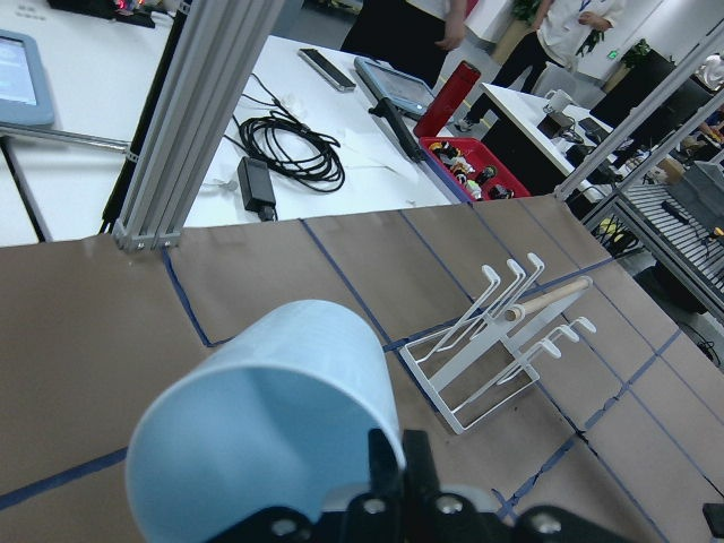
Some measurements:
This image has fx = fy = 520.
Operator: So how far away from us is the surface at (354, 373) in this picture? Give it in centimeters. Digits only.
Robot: 15.5
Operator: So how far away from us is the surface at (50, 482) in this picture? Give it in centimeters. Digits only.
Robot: 39.8
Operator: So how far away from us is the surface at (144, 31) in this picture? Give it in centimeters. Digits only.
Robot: 104.4
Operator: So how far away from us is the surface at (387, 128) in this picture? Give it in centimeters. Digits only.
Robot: 136.2
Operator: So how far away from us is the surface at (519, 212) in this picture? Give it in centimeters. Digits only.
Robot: 125.9
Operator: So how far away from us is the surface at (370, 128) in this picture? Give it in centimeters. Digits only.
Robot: 130.9
